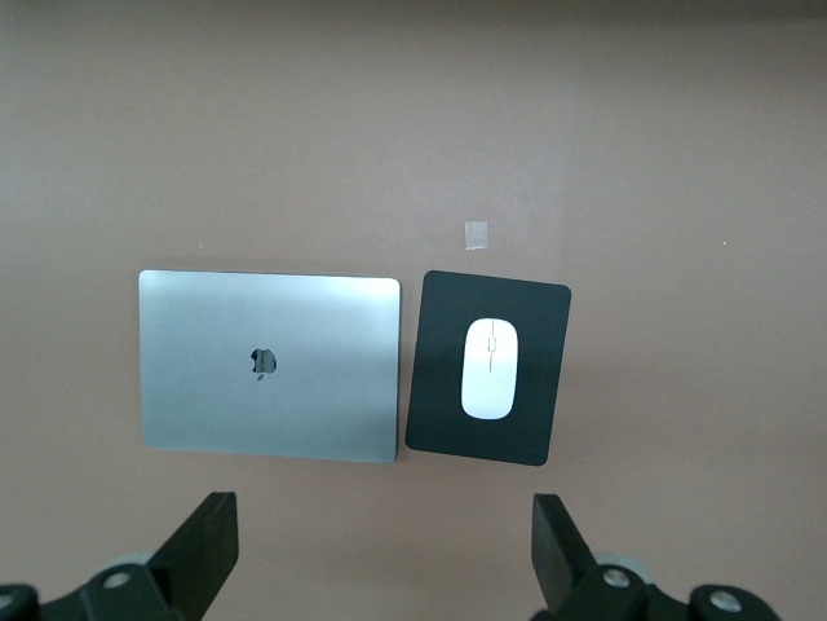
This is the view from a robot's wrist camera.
If the picture were rotated 90 degrees to the right, would the mouse sit below or above the silver laptop? -> below
Splitting the photo down the middle, which half would be wrong to throw away if the silver laptop is needed, right or left? -> left
